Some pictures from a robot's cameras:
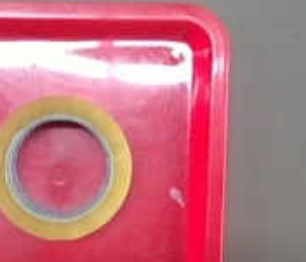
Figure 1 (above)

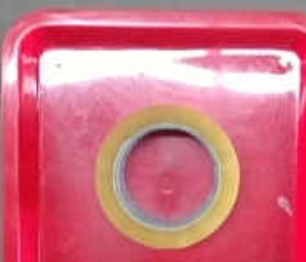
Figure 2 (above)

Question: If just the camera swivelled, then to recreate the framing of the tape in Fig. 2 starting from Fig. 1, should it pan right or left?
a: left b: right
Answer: a

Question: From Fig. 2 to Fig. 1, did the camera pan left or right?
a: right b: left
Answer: a

